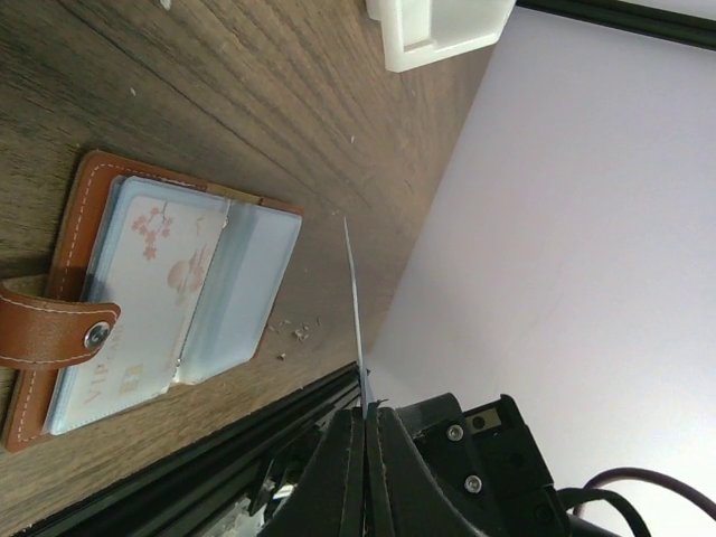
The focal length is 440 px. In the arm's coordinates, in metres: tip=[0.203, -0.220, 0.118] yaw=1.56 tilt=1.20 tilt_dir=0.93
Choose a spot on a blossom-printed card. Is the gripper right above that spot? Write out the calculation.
Blossom-printed card: at (152, 257)
Where the gripper would land: (4, 252)
Offset right in the picture ≈ 0.029 m
Offset up in the picture ≈ -0.035 m
Picture right, in the arm's axes = (cos(yaw), sin(yaw)) = (cos(1.56), sin(1.56)) = (0.011, 1.000)
Picture up, in the arm's axes = (-sin(yaw), cos(yaw)) = (-1.000, 0.011)
Move = offset right × picture right + offset up × picture up = 0.029 × (0.011, 1.000) + (-0.035) × (-1.000, 0.011) = (0.035, 0.029) m
Goal = tip + move = (0.203, -0.220) + (0.035, 0.029) = (0.238, -0.191) m
Length of the move = √(0.035² + 0.029²) = 0.045 m
Lined up (within 0.02 m)? 0.045 ≥ 0.02, so no
